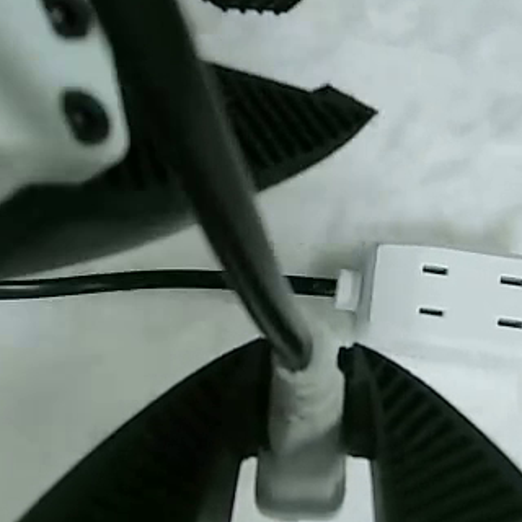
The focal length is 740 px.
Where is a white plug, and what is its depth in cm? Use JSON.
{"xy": [421, 300], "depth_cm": 21.1}
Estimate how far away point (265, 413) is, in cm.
12.3
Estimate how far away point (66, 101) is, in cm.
7.8
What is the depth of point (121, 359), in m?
0.206
